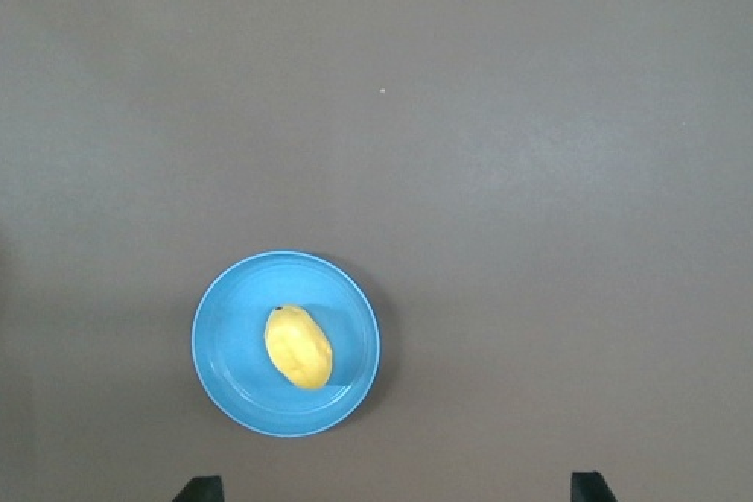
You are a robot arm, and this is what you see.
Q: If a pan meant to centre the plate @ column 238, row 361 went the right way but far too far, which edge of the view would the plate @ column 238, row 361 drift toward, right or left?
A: right
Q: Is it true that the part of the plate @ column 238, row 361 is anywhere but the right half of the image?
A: yes
